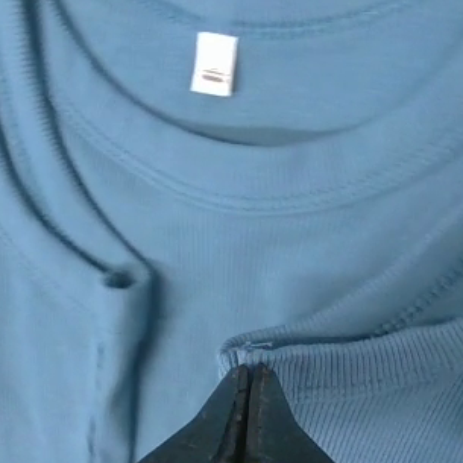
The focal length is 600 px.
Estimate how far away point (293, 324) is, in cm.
17.8
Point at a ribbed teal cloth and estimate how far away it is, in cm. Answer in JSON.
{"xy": [384, 222], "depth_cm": 16.6}
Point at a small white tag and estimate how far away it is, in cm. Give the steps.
Pixel: (216, 55)
Endpoints: (210, 95), (218, 33)
Size in the image = √((218 - 210)² + (95 - 33)²) = 63 px
Real size ≈ 1.7 cm
Depth = focal length × real size / size in the image = 600 × 1.7 / 63 = 16.2 cm
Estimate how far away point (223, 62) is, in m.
0.171
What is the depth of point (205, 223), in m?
0.181
